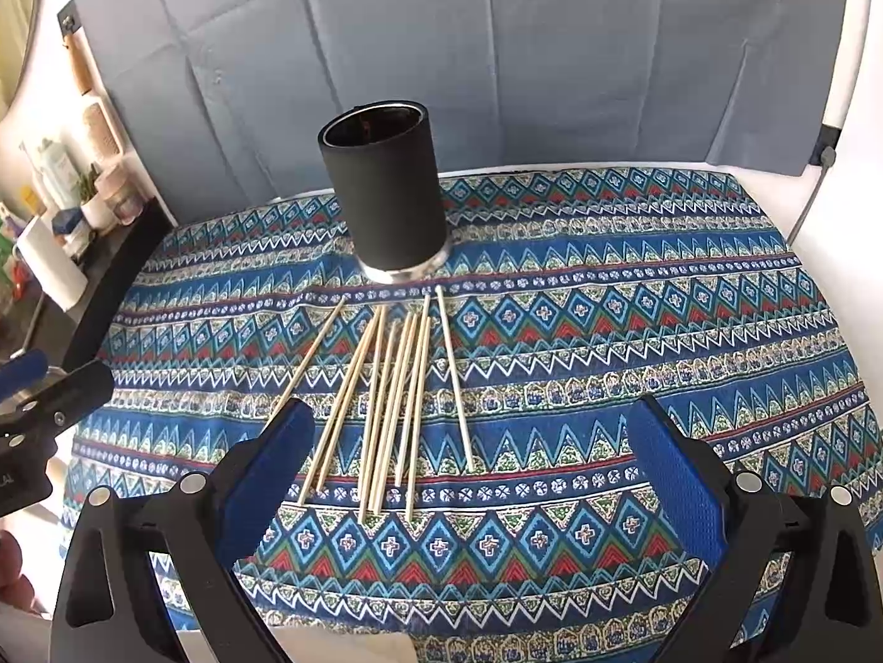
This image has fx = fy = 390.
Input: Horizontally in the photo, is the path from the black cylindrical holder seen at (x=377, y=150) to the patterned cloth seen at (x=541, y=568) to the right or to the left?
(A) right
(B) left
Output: (A) right
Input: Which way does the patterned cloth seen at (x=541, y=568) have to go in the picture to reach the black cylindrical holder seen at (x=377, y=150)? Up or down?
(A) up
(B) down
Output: (A) up
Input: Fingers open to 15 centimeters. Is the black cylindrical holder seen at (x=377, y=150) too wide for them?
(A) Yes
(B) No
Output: (B) No
